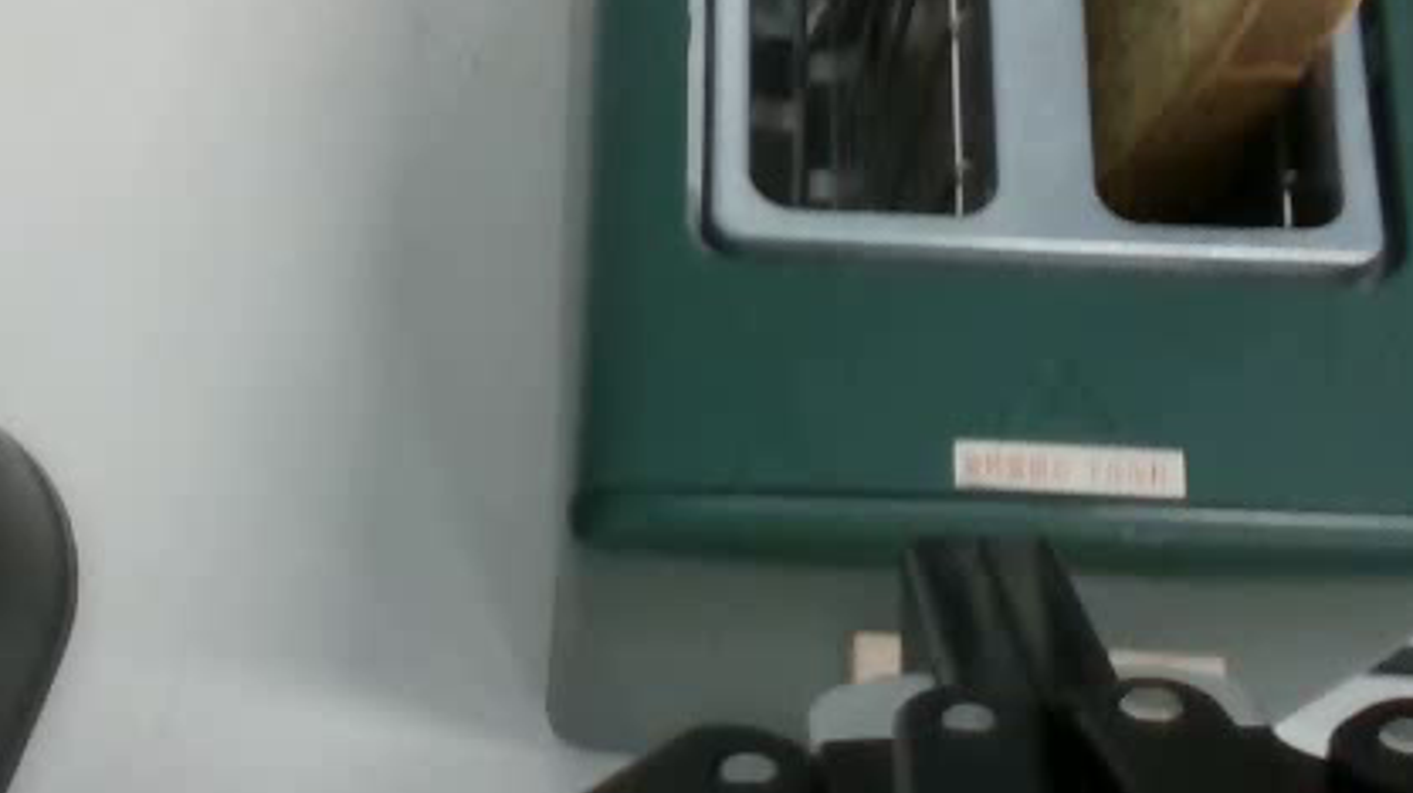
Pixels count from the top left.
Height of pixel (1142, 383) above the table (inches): 6.2
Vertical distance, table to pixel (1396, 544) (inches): 6.1
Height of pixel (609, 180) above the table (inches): 6.1
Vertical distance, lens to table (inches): 15.8
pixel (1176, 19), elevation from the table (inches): 5.7
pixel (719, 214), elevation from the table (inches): 6.3
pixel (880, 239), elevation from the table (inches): 6.3
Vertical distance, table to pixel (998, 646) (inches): 9.3
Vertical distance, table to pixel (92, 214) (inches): 0.0
